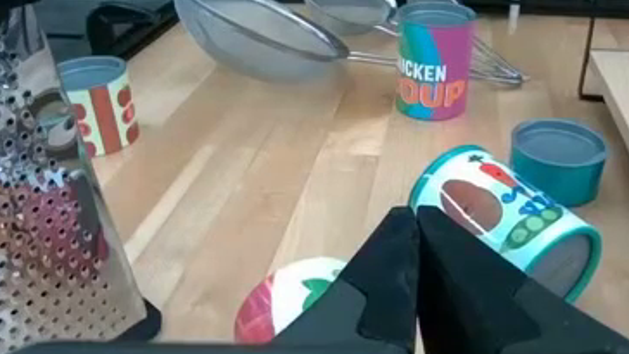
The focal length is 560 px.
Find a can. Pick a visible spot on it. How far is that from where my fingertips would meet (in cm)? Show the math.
Where the fingertips would meet: at (410, 227), depth ≈ 11.0 cm
Can: at (436, 23), depth ≈ 45.4 cm
Ahead = object depth - fingertip depth = 45.4 - 11.0 = 34.4 cm
Right of the fingertips ≈ 5.3 cm
Down from the fingertips ≈ -10.6 cm
Straight-line distance = √(ahead² + right² + down²) = √(34.4² + 5.3² + (-10.6)²) = 36.4 cm
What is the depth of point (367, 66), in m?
0.582
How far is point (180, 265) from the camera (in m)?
0.327
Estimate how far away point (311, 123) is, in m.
0.476
